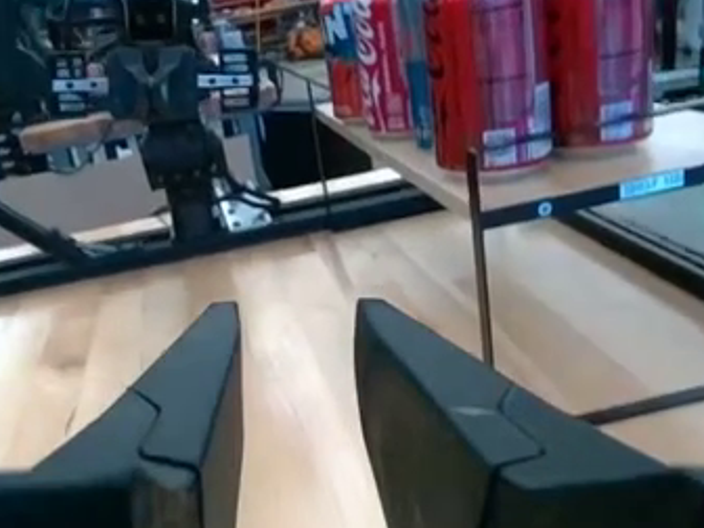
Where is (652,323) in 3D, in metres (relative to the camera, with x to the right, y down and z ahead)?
(0.211, 0.042, 0.534)

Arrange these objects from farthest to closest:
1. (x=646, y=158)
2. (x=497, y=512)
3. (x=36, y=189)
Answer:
(x=36, y=189)
(x=646, y=158)
(x=497, y=512)

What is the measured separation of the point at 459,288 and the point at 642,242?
157 mm

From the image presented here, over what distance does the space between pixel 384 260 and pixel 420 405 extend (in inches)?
24.29

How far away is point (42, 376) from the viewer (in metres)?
0.555

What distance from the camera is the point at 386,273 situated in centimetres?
66.8

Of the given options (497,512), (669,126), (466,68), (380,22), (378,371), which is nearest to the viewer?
(497,512)

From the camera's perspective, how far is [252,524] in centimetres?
38.2

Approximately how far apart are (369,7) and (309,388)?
0.934ft

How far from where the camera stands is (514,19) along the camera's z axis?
0.373 metres

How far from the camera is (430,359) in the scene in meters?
0.086

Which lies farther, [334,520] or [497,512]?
[334,520]

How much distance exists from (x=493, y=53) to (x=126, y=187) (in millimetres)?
1885

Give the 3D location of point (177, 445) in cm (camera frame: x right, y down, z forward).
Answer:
(-1.6, 1.7, 6.2)

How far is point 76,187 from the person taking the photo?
205.4 centimetres

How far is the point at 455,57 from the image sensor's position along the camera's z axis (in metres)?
0.383

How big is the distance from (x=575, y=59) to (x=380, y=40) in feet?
0.530

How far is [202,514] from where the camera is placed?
0.062 metres

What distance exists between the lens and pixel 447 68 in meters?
0.388

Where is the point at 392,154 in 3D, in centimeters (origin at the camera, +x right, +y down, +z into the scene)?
(2.8, -8.0, 50.2)

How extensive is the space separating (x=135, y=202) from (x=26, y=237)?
1.435 m

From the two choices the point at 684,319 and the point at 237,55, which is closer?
the point at 684,319

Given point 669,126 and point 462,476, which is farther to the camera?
point 669,126
